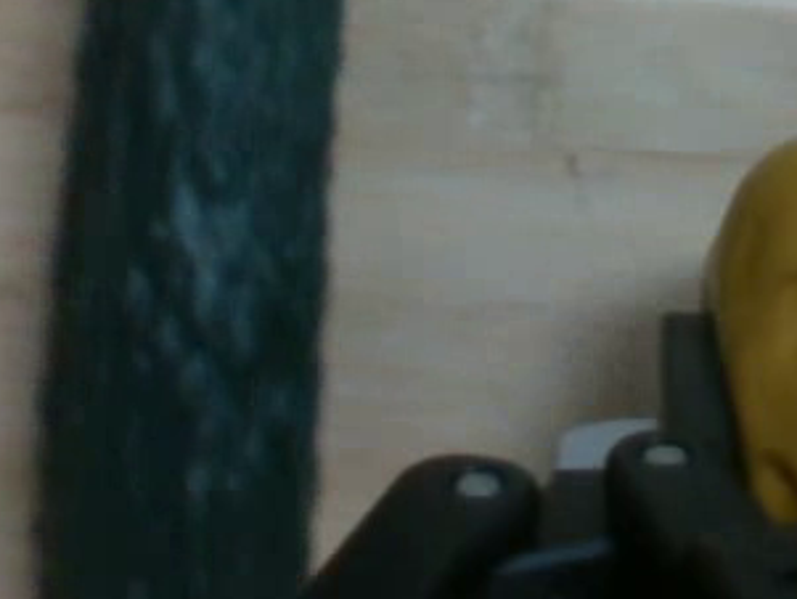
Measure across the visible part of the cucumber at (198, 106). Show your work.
Actual size: about 3.3 cm
Opposite edges: (76, 97), (332, 117)
Size in pixels = sqrt((332 - 76)^2 + (117 - 97)^2) = 257 px
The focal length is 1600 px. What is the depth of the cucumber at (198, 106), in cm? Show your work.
Distance = focal length * actual size / size in pixels = 1600 * 3.3 / 257 = 20.5 cm
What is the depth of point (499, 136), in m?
0.242
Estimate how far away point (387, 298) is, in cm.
23.6
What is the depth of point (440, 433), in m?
0.232
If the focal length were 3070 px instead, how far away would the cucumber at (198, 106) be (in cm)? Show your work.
Distance = focal length * actual size / size in pixels = 3070 * 3.3 / 257 = 39.4 cm
